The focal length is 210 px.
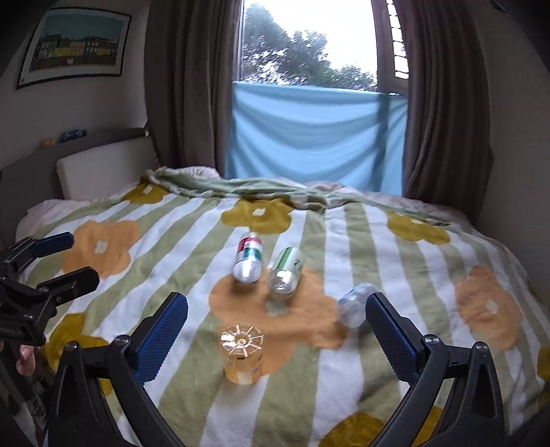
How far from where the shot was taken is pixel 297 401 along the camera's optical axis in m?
0.217

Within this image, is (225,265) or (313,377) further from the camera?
(225,265)

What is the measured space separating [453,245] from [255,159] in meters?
1.130

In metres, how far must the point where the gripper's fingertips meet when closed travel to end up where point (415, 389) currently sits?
0.098

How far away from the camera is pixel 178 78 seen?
869mm

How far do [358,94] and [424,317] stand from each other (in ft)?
3.791

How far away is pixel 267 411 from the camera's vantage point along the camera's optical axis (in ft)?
0.673

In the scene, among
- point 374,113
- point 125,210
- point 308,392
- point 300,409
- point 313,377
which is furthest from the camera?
point 374,113

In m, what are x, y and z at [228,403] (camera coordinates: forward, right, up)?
(0.216, -0.063, -0.229)

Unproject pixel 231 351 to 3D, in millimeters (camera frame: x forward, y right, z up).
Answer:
(229, -53, -143)

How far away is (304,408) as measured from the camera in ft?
0.677

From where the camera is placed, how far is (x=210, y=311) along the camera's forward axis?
1.213ft

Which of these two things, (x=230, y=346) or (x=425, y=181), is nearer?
(x=230, y=346)

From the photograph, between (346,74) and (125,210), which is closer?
(125,210)

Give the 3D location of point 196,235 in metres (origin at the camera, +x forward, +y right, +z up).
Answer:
(0.607, -0.235, 0.000)

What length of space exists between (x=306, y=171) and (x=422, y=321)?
1.048 metres

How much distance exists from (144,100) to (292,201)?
4.009 feet

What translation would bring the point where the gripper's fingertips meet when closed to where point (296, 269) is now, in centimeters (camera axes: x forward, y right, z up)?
(29.6, 4.2, -3.2)

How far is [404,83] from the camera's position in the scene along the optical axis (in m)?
0.820

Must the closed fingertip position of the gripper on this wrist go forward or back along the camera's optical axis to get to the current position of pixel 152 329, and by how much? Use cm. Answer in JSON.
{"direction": "back", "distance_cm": 5.6}

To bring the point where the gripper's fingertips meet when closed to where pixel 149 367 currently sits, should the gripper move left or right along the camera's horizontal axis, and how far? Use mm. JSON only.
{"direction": "left", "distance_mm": 52}

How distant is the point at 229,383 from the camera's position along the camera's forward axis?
0.817ft

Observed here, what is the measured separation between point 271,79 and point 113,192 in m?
1.085

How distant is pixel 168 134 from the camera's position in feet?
3.453

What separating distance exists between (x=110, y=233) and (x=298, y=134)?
105.8 centimetres

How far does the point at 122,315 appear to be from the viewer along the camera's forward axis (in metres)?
0.325

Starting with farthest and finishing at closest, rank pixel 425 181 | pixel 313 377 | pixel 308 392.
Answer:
pixel 425 181 > pixel 313 377 > pixel 308 392
